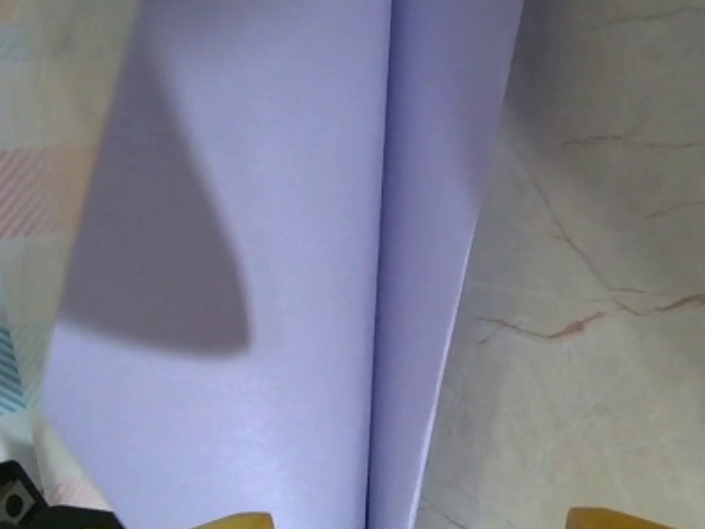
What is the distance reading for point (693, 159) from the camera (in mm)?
94

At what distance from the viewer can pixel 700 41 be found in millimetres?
90

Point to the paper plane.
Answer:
[292, 306]

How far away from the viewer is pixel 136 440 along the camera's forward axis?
118mm

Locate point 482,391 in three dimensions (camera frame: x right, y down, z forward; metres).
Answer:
(0.026, 0.026, 0.137)

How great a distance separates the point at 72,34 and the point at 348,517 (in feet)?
0.91

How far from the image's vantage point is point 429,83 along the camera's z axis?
0.12 meters

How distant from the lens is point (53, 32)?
0.36m

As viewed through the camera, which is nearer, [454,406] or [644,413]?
[644,413]

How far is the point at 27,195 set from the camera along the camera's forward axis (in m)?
0.48

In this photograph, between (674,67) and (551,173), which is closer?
(674,67)

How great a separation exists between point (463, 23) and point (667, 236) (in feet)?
0.16

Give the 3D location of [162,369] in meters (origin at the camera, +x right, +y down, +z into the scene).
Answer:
(-0.031, 0.017, 0.115)

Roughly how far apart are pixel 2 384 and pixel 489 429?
0.70 meters

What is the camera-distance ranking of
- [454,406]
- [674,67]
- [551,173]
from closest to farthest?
[674,67] → [551,173] → [454,406]

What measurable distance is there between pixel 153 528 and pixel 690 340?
0.10 metres

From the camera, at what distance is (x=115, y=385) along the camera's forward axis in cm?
11.4

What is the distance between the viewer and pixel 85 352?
0.11 m
